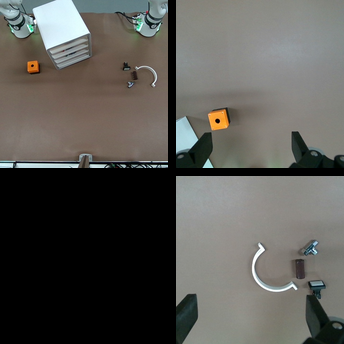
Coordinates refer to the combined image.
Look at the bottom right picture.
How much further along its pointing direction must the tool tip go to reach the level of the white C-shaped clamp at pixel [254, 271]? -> 43.6 centimeters
